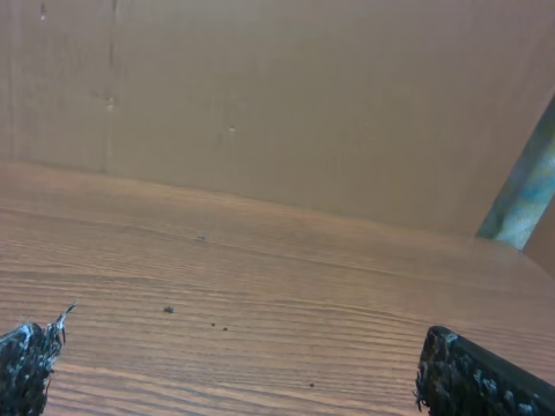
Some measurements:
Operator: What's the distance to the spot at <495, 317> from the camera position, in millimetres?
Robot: 488 millimetres.
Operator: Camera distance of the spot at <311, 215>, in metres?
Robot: 0.633 metres.
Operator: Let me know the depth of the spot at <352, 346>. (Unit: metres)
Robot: 0.375 metres.
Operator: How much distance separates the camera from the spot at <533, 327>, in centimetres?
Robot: 48.7 centimetres.
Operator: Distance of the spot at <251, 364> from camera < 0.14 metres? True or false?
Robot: False.
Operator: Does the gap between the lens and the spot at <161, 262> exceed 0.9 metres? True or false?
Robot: False.
